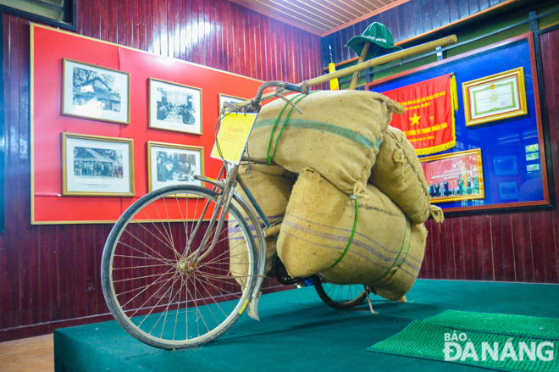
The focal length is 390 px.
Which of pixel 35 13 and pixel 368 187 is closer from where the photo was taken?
pixel 368 187

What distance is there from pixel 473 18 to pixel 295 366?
3.63 metres

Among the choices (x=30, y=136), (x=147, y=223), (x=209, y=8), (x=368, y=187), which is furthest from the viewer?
(x=209, y=8)

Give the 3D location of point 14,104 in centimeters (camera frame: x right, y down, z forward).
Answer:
(-171, -53, 255)

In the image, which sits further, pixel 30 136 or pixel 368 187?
pixel 30 136

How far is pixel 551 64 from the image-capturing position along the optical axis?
320cm

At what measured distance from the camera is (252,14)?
4.09 metres

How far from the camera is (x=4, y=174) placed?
8.14 ft

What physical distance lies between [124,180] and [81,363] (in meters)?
1.68

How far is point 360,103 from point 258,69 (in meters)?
2.66

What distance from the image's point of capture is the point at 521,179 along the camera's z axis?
3.31 metres

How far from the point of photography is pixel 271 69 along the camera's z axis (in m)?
4.20

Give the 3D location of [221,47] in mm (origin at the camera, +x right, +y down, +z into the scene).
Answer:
(-553, -1315, 3760)

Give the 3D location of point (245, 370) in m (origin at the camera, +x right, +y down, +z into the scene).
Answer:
(-0.10, 0.53, 1.13)

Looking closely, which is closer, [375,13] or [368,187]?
[368,187]

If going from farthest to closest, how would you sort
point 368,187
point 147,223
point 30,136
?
point 147,223
point 30,136
point 368,187

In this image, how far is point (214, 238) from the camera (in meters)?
1.47

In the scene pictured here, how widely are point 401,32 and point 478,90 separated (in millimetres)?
1065

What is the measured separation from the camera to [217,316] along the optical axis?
80.4 inches

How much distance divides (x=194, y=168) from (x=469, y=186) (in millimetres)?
2481

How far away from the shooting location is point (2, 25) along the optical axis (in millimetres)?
2529

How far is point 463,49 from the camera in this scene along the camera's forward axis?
3752mm

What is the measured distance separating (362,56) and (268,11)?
2.28 meters
